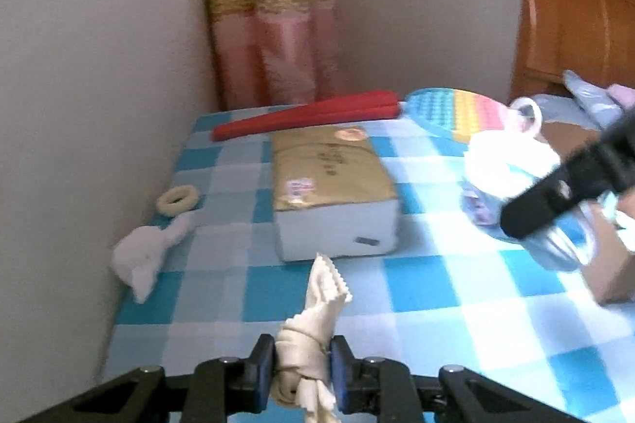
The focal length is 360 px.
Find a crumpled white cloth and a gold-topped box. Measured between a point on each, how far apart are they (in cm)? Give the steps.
Crumpled white cloth: at (144, 254), depth ≈ 27.5 cm
Gold-topped box: at (332, 189), depth ≈ 26.8 cm
Gap across the image ≈ 15.8 cm
Depth gap = 27.5 − 26.8 = 0.7 cm
Distance = √(gap across the image² + depth gap²) = √(15.8² + 0.7²) = 15.8 cm
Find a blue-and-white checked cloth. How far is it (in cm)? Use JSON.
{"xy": [429, 301], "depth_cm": 26.5}
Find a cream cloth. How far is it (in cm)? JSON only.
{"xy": [315, 320], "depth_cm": 15.1}
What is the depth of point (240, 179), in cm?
39.8
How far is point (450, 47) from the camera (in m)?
1.039
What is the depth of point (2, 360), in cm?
13.7
